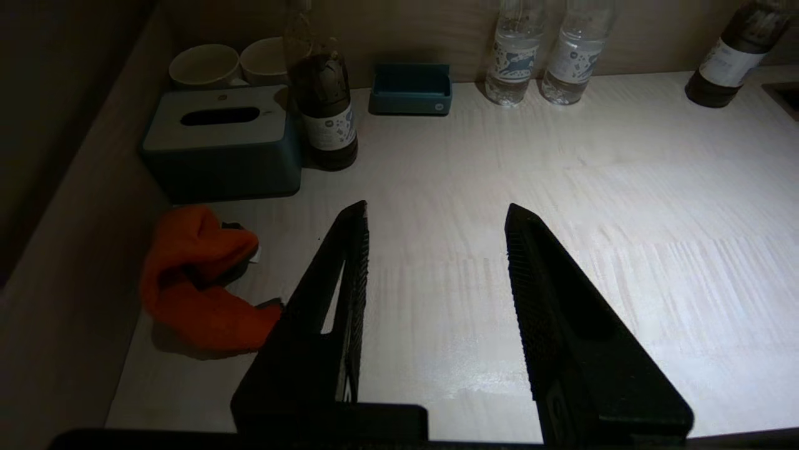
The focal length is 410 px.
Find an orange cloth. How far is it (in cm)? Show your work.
Location: (220, 324)
Edge pixels: (180, 336), (241, 230)
Apparent size = sqrt((241 - 180)**2 + (336 - 230)**2) = 122 px
Actual size ~ 11.8 cm
Depth = focal length * actual size / apparent size = 410 * 11.8 / 122 = 39.7 cm
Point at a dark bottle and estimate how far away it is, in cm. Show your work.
Location: (756, 29)
Edge pixels: (720, 38), (757, 65)
Apparent size = sqrt((757 - 720)**2 + (65 - 38)**2) = 46 px
Actual size ~ 6.2 cm
Depth = focal length * actual size / apparent size = 410 * 6.2 / 46 = 55.3 cm
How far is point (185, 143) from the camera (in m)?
0.442
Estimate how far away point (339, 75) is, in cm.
43.8
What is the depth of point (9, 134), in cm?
30.5
